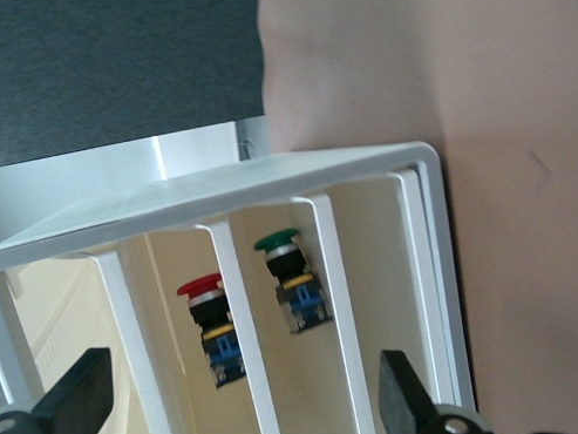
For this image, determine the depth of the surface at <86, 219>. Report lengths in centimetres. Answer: 27.6 centimetres
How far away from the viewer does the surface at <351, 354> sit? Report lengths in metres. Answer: 0.310 metres
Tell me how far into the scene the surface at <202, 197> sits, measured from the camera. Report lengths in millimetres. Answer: 263 millimetres
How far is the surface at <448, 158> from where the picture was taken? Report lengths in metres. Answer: 0.307 metres
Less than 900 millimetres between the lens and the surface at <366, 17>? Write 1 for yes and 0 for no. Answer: 1
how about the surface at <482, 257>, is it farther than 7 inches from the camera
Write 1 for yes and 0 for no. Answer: 1
